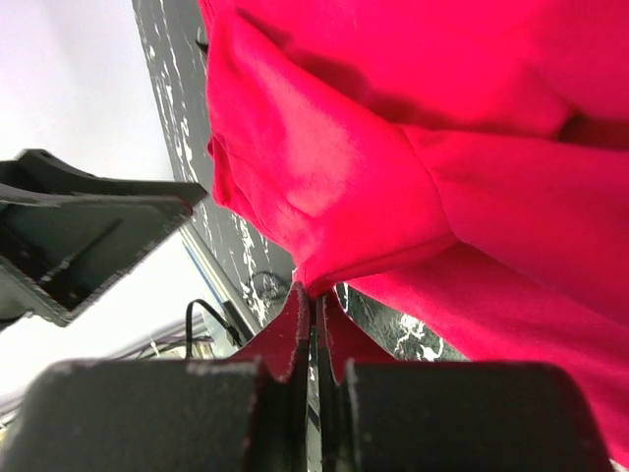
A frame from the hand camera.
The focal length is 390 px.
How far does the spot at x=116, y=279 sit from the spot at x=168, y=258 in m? 0.499
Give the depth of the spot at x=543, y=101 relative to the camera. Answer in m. 0.089
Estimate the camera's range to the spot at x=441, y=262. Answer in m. 0.137
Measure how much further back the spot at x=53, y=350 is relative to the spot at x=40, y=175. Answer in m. 0.400
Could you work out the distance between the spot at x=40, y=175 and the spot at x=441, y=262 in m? 0.264
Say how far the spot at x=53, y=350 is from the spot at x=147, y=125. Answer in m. 0.437
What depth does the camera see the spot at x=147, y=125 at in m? 0.513
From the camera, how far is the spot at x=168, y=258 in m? 0.676
